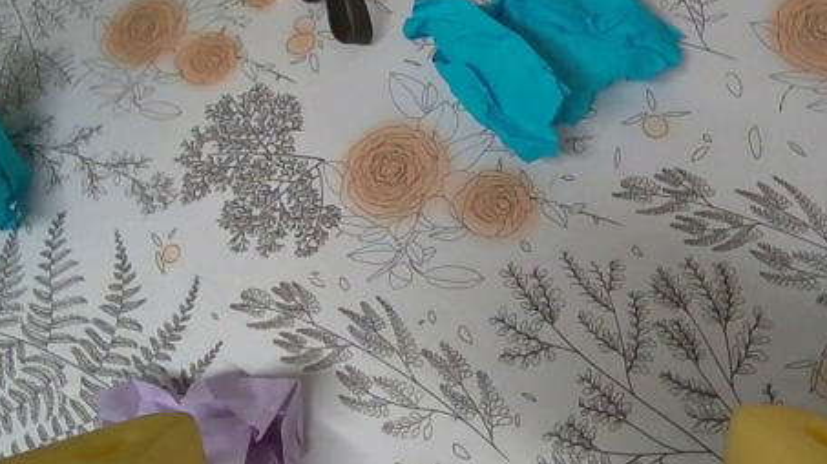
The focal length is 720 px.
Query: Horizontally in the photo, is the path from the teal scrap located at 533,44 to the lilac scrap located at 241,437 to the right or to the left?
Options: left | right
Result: left
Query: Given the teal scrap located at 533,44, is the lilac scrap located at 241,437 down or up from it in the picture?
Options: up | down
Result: down
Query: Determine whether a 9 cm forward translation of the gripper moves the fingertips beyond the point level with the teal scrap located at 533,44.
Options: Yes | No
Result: No
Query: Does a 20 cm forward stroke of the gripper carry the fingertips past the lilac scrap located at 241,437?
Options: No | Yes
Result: Yes
